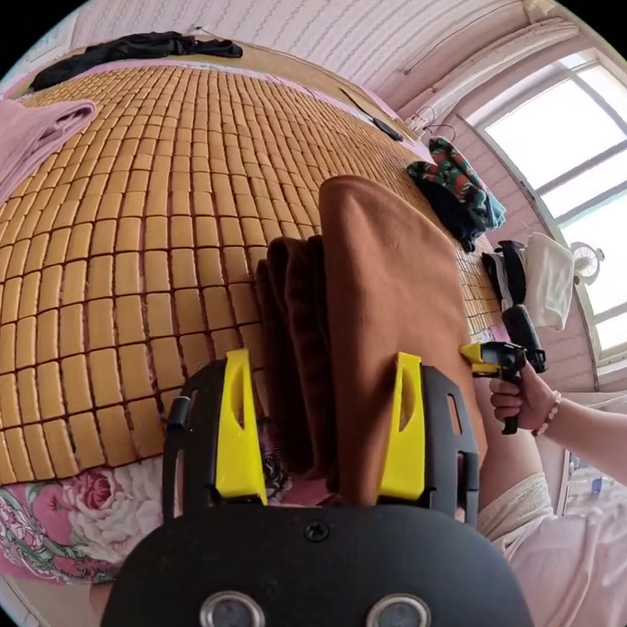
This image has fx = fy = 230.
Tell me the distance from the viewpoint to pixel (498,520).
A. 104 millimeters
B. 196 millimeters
B.
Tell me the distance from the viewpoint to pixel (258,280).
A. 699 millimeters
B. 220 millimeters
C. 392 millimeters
B.
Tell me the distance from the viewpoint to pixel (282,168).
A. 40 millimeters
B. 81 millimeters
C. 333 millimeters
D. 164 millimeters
C.
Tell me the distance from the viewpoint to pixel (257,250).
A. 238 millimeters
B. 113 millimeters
A.
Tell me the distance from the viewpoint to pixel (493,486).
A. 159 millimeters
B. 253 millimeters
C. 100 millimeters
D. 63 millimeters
B.
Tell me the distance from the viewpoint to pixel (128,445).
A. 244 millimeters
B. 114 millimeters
B.
